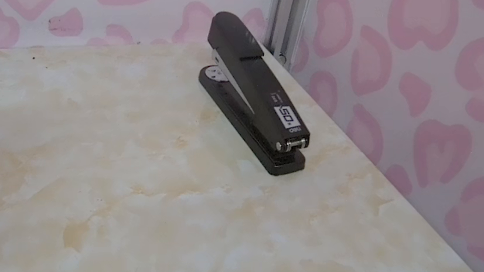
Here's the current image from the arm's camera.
How long does the black stapler measure from end to end, in centimetres? 14.8 cm
